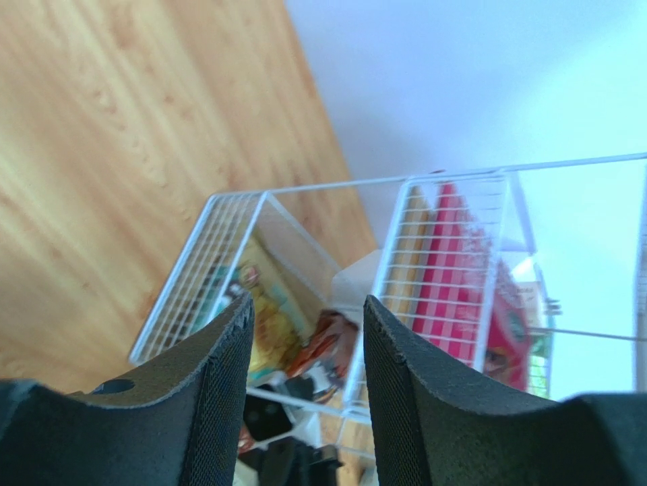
**Question:** Along the viewing direction, how far away is the surface at column 427, row 25?
(A) 0.903 metres (B) 0.554 metres
**Answer:** B

**Question:** Please determine how far apart the surface at column 427, row 25 and the surface at column 333, row 285 are.
(A) 0.391 metres (B) 0.653 metres (C) 0.234 metres
**Answer:** A

**Question:** distance from the surface at column 627, row 95 to the surface at column 5, row 44?
(A) 2.900 metres (B) 1.348 metres (C) 0.626 metres (D) 6.240 metres
**Answer:** C

**Question:** Quick one: depth of the surface at column 166, row 110?
(A) 1.073 metres (B) 0.693 metres (C) 0.448 metres (D) 1.660 metres
**Answer:** C

**Question:** Under 0.8 metres from the camera, the surface at column 627, row 95?
(A) No (B) Yes
**Answer:** B

